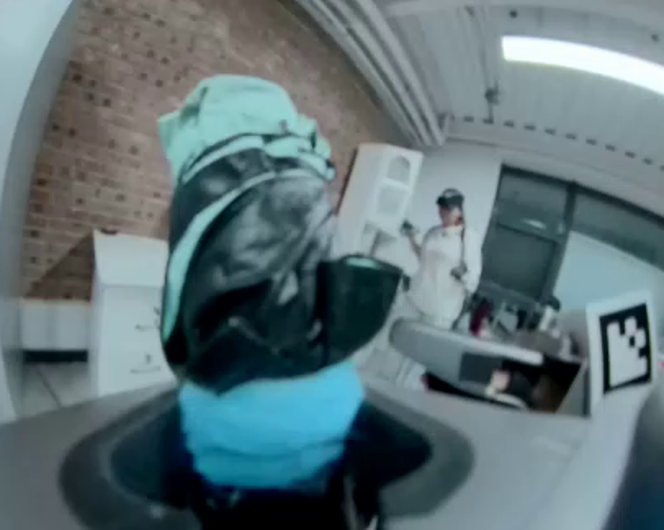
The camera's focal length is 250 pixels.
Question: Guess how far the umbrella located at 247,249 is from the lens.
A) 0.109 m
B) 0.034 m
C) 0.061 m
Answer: C)

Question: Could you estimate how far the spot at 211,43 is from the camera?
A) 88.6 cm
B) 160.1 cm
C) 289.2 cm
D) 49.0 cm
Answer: A)

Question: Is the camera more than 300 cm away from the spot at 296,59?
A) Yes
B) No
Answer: B)

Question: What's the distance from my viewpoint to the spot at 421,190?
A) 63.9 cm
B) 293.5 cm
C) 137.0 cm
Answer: B)

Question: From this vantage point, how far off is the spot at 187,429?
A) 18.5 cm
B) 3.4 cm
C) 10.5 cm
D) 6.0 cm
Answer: D)

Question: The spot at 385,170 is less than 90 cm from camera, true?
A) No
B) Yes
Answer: A)

